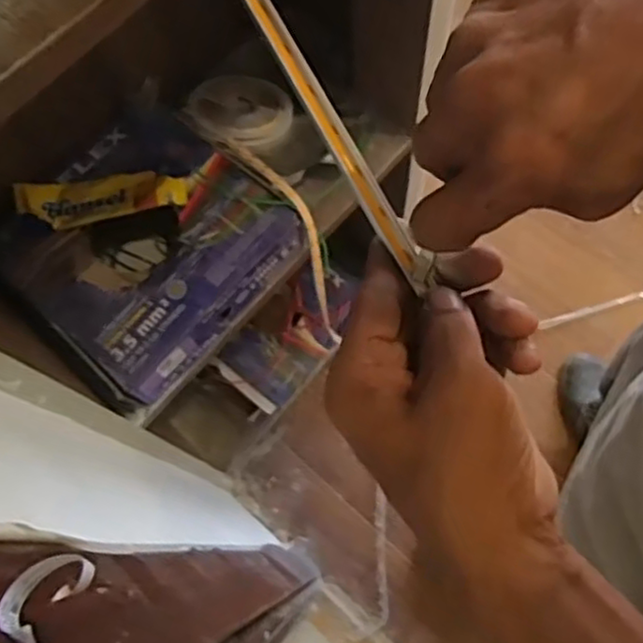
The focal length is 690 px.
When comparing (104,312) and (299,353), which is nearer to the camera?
(104,312)

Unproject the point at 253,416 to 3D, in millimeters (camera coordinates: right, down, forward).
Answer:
(-118, 159, 1210)

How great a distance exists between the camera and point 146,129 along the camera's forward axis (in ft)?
2.59

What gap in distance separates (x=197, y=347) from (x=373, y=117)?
37.4 cm

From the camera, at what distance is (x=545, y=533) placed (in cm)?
26.7

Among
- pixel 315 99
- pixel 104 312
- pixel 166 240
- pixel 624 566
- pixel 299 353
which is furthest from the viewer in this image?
pixel 299 353

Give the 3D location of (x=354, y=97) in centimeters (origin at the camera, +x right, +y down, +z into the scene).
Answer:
(4.1, -28.6, 85.7)

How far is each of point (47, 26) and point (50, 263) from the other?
1.463 feet

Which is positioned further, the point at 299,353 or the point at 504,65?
the point at 299,353

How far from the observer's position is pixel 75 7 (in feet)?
1.08

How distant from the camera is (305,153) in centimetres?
79.8

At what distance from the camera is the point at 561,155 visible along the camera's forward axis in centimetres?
20.9

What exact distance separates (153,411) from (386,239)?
522 mm

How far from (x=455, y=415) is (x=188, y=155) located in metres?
0.62

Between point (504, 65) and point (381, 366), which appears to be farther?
point (381, 366)

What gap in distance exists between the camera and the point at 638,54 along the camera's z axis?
0.20 m

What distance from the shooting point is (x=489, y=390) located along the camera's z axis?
25.5cm

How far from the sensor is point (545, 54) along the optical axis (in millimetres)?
211

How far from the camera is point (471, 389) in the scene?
0.25 m

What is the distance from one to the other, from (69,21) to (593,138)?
0.26 m

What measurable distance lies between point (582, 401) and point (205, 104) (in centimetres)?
88.0

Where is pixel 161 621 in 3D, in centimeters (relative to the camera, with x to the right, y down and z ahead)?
(-6.9, 12.7, 30.9)

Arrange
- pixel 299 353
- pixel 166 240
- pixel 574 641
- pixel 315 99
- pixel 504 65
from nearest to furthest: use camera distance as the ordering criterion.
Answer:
pixel 504 65
pixel 574 641
pixel 315 99
pixel 166 240
pixel 299 353
